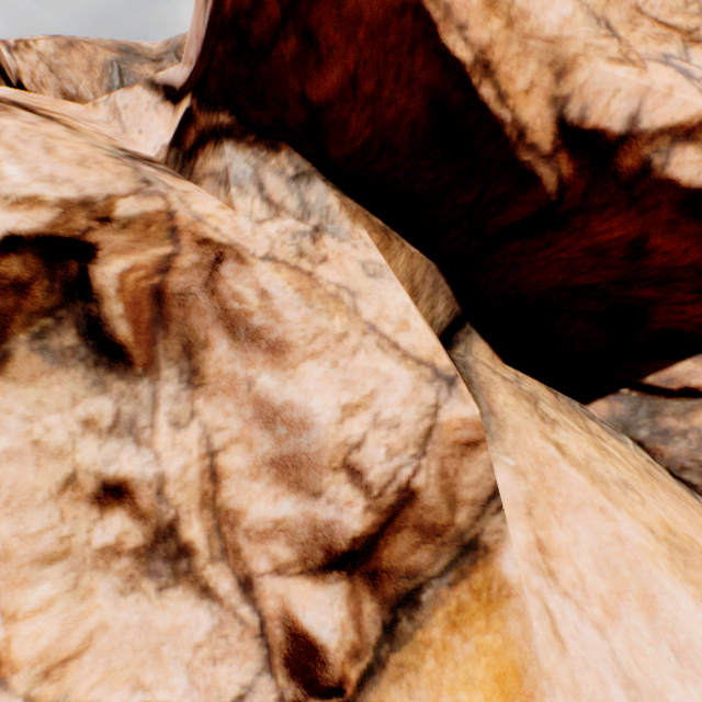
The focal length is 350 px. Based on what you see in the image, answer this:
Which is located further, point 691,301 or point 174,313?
point 691,301

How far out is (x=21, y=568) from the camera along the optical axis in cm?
334

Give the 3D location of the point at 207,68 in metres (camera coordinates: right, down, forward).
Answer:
(-1.80, -3.55, 4.41)

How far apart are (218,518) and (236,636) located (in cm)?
123

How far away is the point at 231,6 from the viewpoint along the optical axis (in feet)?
12.5

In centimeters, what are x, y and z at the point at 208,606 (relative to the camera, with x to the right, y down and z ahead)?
(-143, 257, 354)

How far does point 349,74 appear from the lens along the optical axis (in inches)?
155

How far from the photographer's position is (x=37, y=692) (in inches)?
126

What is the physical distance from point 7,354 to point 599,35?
7.22 metres

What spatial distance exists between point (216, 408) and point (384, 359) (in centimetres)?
176

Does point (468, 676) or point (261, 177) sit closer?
point (468, 676)

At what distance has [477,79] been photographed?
12.4 ft

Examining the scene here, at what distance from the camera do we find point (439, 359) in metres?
3.69

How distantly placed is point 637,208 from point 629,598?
427 cm

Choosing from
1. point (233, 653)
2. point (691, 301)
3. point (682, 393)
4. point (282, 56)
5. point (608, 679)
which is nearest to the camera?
point (608, 679)

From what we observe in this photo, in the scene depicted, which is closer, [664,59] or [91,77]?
[664,59]

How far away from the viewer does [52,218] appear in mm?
3244

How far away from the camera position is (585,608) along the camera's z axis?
3.38 metres

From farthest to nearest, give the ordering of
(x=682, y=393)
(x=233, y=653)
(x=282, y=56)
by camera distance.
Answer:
(x=682, y=393) > (x=282, y=56) > (x=233, y=653)

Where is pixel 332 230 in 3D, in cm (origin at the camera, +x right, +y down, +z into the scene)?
(-22, -149, 436)

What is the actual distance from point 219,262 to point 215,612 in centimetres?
359

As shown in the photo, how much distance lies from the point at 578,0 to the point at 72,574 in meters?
8.41

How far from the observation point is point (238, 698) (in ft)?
11.7
